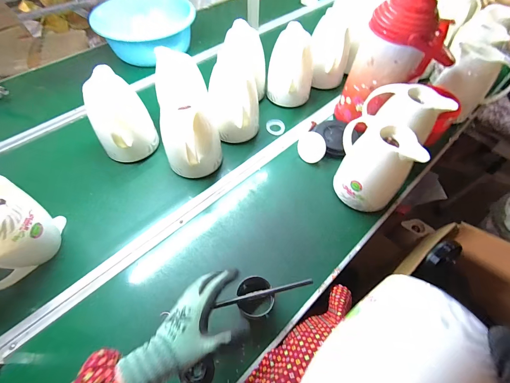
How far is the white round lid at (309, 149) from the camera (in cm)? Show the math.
Edge pixels: (311, 131), (311, 163)
True size ≈ 10.0 cm
Size in the image = 163 - 131 = 32 px
Focal length ≈ 260 px
Distance from the camera = focal length · true size / size in the image = 260 · 10.0 / 32 = 81.2 cm
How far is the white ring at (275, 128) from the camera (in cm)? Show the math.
Edge pixels: (265, 127), (285, 127)
True size ≈ 6.5 cm
Size in the image = 285 - 265 = 20 px
Distance from the camera = focal length · true size / size in the image = 260 · 6.5 / 20 = 84.5 cm
